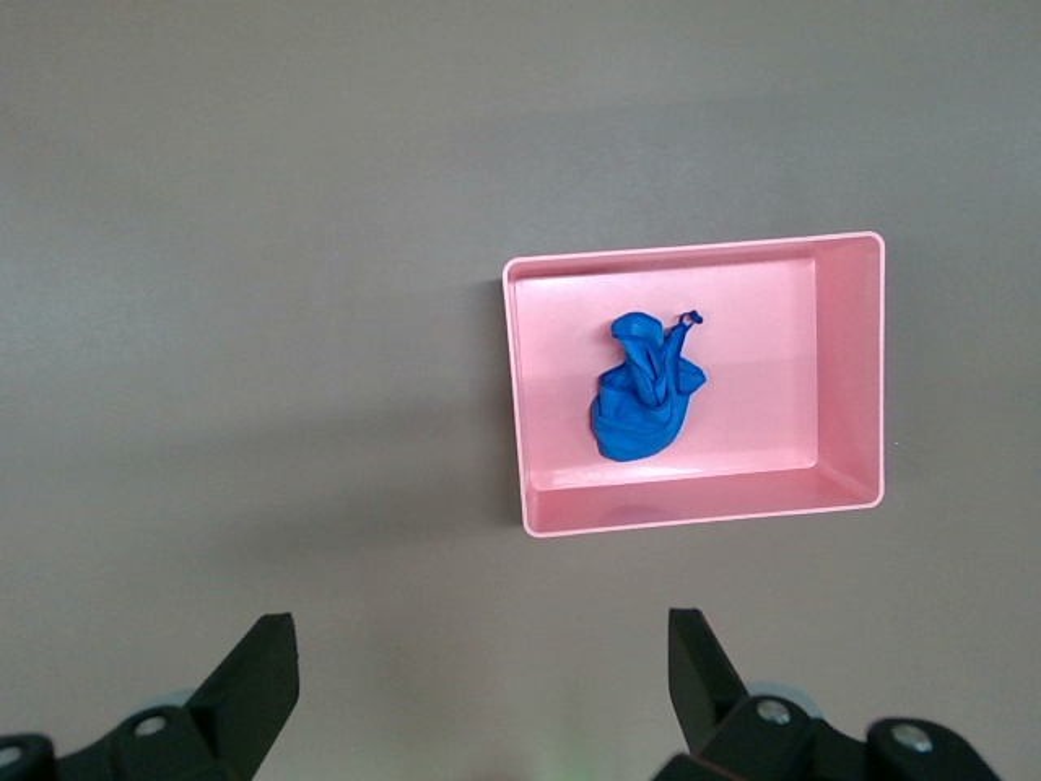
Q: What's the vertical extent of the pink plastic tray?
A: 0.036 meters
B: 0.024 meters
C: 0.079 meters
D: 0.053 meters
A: C
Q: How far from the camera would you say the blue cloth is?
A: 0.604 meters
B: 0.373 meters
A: A
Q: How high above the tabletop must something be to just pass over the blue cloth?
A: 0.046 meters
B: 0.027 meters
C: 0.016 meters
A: A
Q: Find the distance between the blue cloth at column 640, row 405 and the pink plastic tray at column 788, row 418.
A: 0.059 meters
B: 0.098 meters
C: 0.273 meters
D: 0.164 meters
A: D
